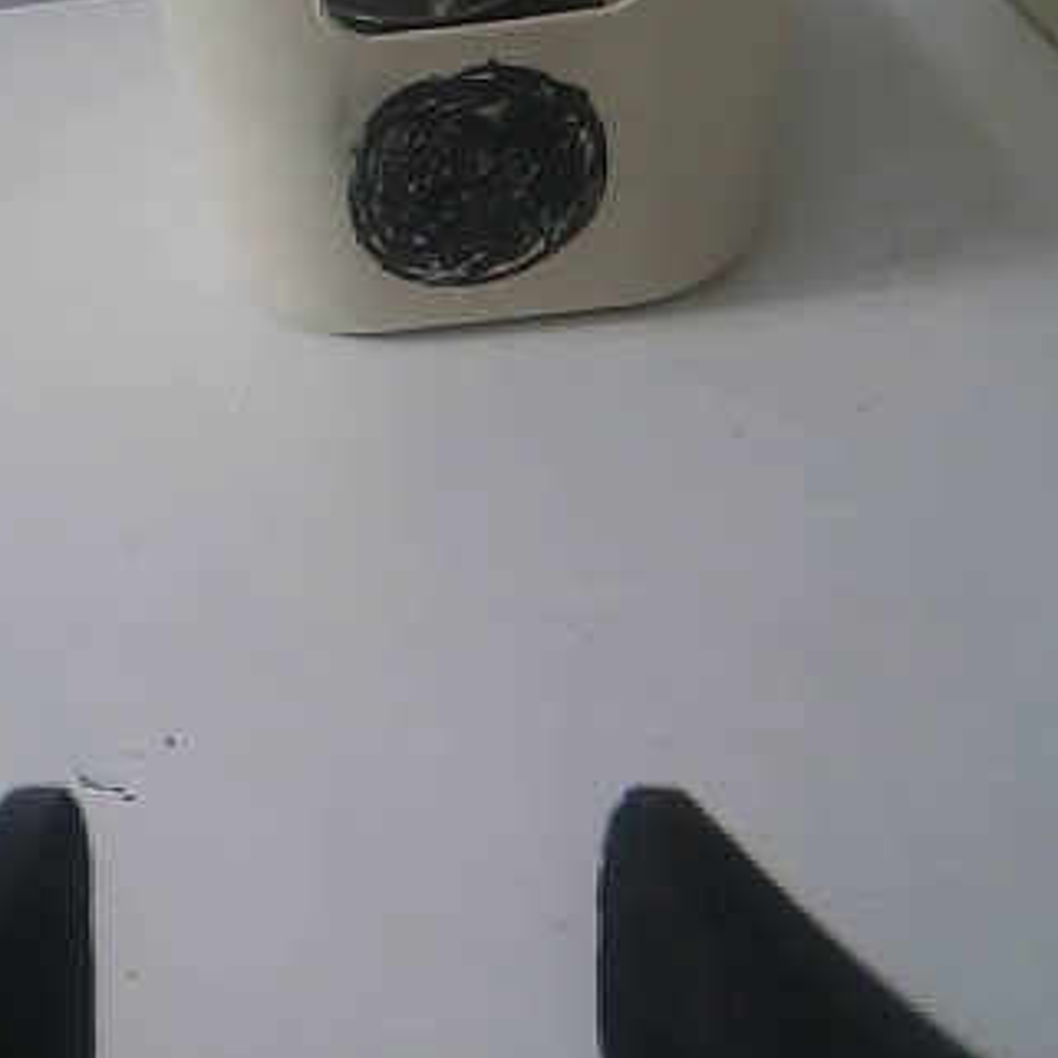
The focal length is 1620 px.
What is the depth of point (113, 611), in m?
0.36
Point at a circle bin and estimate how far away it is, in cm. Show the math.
Pixel: (509, 163)
Edges: (169, 42), (782, 42)
Size in pixels = 782 - 169 = 613 px
Real size ≈ 14.4 cm
Distance from the camera = focal length * real size / size in pixels = 1620 * 14.4 / 613 = 38.1 cm
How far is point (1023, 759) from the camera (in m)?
0.30
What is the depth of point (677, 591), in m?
0.35
